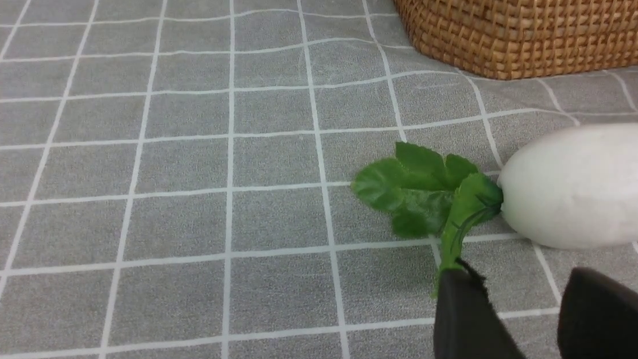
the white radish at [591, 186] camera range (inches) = 8
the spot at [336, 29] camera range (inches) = 15
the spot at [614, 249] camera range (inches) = 10
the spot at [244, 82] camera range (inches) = 13
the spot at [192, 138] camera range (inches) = 12
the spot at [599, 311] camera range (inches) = 4
